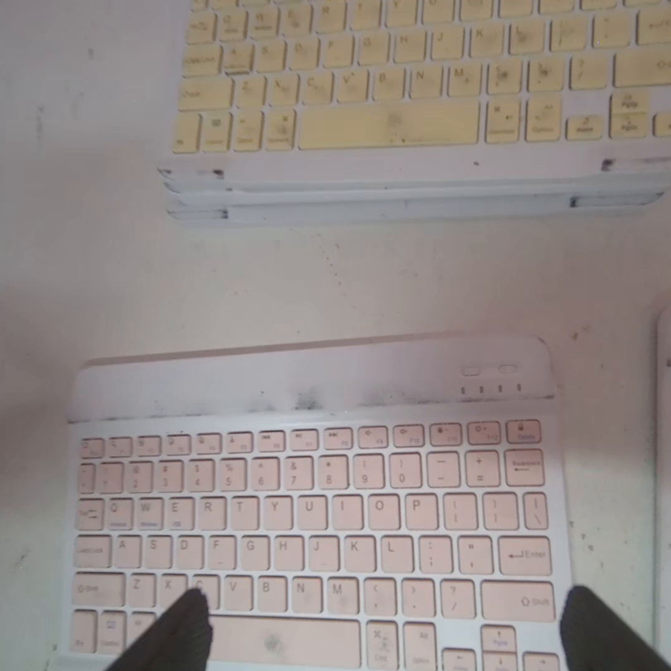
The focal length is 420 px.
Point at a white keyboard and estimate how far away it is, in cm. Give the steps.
Location: (364, 531)
Edge pixels: (68, 518), (566, 529)
Apparent span = sqrt((566 - 68)^2 + (529 - 518)^2) = 498 px
Real span ≈ 25.3 cm
Depth = focal length * real span / apparent span = 420 * 25.3 / 498 = 21.3 cm
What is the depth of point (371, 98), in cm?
19.0
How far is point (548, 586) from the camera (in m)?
0.181
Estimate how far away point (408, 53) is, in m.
0.188
